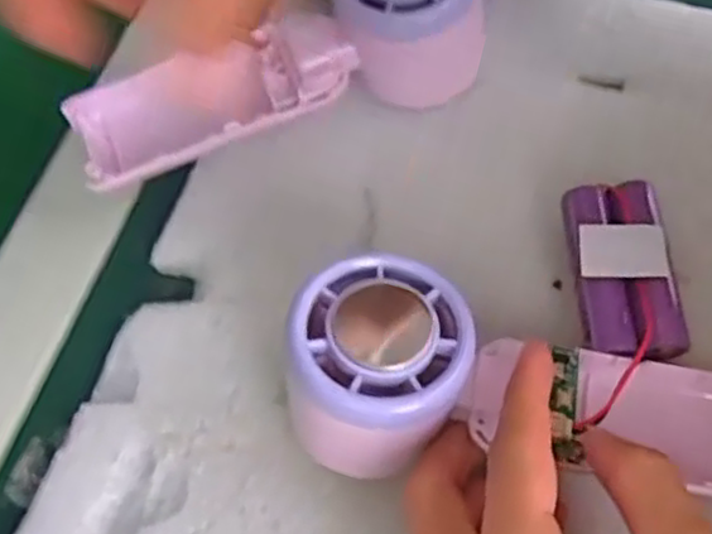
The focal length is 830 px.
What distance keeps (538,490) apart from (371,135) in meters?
0.172

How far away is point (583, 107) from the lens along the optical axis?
335 mm

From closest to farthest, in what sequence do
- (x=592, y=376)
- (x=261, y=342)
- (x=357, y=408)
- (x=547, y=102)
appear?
(x=357, y=408) < (x=592, y=376) < (x=261, y=342) < (x=547, y=102)

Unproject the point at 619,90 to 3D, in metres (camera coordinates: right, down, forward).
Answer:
(0.110, -0.074, 0.337)

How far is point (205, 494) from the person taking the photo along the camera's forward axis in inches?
11.33

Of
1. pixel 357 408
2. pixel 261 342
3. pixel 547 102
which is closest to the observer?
pixel 357 408

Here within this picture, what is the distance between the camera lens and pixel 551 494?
0.214 m

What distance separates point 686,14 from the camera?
0.347m

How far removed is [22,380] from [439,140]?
182mm

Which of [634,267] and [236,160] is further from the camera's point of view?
[236,160]

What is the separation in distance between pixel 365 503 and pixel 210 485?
53mm

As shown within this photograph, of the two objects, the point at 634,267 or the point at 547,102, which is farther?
the point at 547,102

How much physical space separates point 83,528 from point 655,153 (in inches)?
9.84

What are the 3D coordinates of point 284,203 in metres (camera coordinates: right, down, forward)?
(-0.027, -0.025, 0.334)

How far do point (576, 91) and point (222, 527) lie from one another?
0.217 metres

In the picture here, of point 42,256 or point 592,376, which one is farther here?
point 42,256

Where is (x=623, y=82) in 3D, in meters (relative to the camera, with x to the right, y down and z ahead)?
(0.112, -0.078, 0.338)

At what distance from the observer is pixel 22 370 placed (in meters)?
0.327

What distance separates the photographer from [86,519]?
0.288m

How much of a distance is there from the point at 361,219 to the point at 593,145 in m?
0.098

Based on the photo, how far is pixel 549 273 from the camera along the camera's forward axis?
1.013ft

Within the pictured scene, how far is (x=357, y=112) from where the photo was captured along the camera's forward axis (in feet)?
1.118

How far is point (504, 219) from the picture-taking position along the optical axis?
12.63 inches
